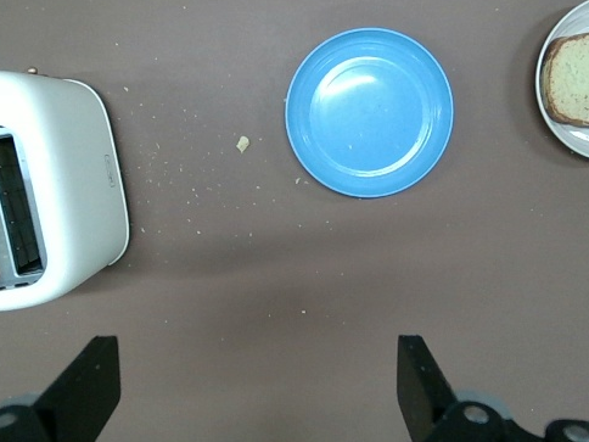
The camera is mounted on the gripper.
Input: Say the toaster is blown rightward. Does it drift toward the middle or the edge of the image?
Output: the middle
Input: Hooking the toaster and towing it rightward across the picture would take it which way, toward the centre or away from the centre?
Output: toward the centre
